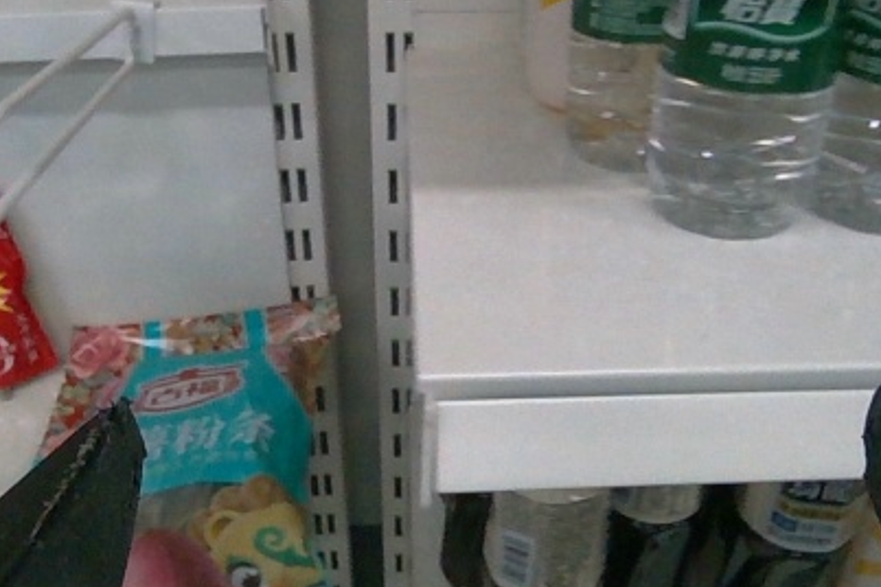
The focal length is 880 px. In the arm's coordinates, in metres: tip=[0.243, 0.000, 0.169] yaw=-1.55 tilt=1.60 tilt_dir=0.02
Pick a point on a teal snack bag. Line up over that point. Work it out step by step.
Teal snack bag: at (224, 531)
Going straight down, the gripper lands: below the image
Offset right in the image ≈ -0.118 m
Offset up in the image ≈ 0.259 m
Image right, in the arm's axes = (cos(yaw), sin(yaw)) = (cos(-1.55), sin(-1.55)) = (0.021, -1.000)
Image up, in the arm's axes = (-sin(yaw), cos(yaw)) = (1.000, 0.021)
Move = offset right * image right + offset up * image up = -0.118 * (0.021, -1.000) + 0.259 * (1.000, 0.021) = (0.257, 0.123) m
Target = tip + move = (0.243, 0.000) + (0.257, 0.123) = (0.500, 0.123) m
Distance to move = sqrt(0.257^2 + 0.123^2) = 0.285 m
Lined up to begin with (within 0.02 m)? 0.285 >= 0.02, so no
